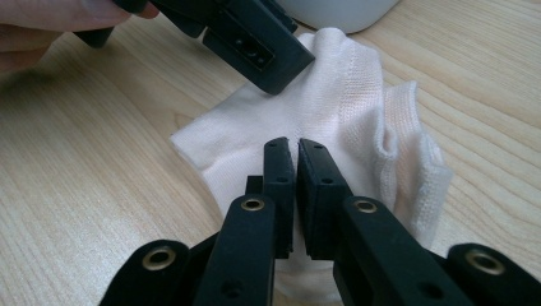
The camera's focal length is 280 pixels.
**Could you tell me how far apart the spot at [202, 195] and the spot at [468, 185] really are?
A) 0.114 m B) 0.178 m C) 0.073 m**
A) 0.114 m

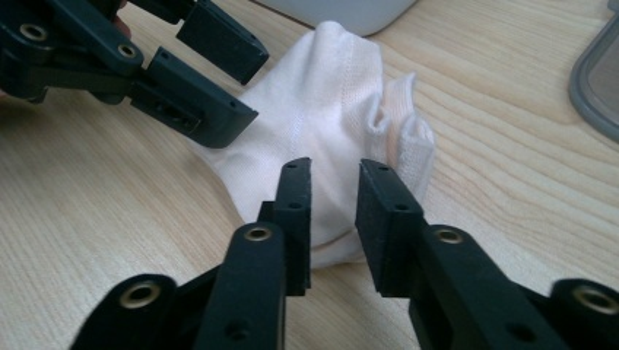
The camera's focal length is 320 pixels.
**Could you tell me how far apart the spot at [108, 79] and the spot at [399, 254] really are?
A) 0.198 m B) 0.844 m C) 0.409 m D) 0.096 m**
D) 0.096 m

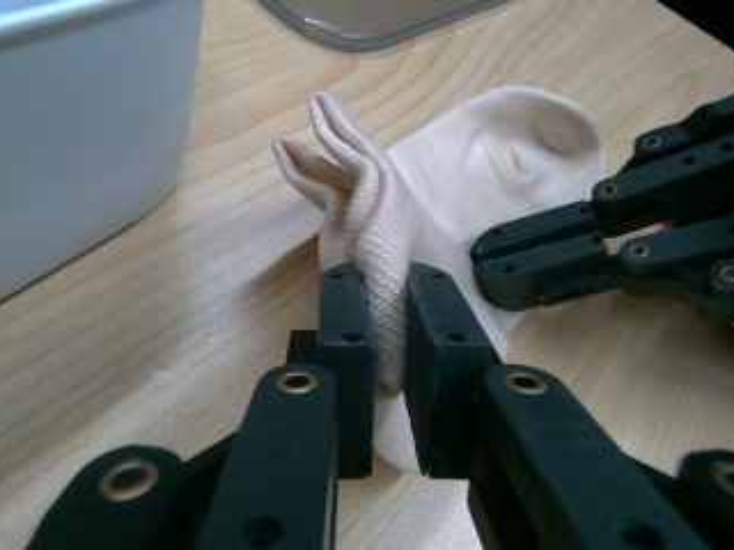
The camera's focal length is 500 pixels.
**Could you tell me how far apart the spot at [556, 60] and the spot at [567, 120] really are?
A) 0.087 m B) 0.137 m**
B) 0.137 m

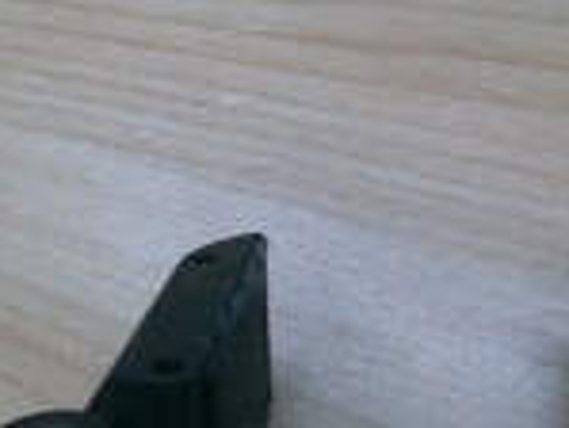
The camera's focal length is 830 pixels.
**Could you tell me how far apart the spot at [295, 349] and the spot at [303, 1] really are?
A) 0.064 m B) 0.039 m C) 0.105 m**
A) 0.064 m

